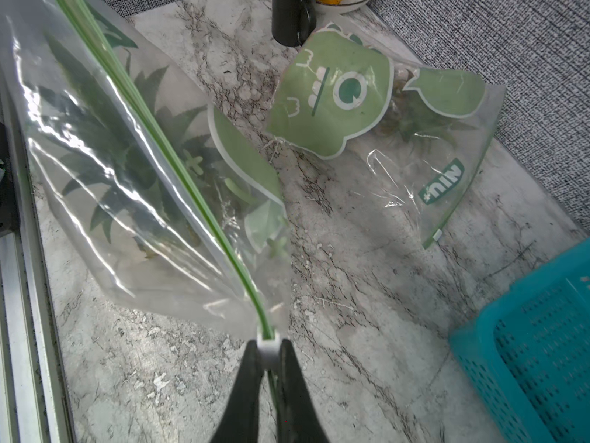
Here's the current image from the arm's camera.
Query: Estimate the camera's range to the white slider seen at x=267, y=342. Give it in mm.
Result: 88 millimetres
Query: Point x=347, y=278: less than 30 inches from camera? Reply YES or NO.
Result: YES
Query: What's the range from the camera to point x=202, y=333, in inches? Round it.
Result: 12 inches
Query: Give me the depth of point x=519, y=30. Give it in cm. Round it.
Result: 40 centimetres
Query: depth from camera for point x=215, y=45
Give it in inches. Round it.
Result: 18 inches
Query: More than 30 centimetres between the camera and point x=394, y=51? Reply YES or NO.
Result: YES
